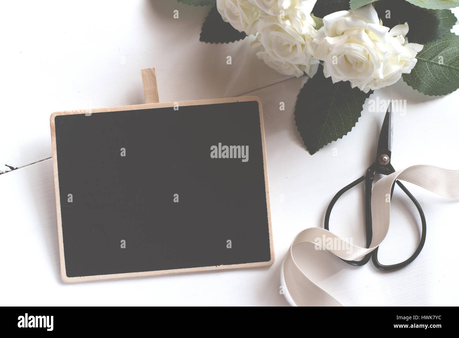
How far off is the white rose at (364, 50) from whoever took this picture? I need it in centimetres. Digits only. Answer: 46.0
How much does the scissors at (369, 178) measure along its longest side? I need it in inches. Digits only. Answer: 6.2
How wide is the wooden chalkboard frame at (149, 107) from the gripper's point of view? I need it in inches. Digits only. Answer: 7.8
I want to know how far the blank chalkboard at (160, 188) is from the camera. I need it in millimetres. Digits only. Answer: 539
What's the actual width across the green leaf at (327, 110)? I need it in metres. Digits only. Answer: 0.060
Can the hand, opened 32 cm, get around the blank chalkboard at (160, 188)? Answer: Yes
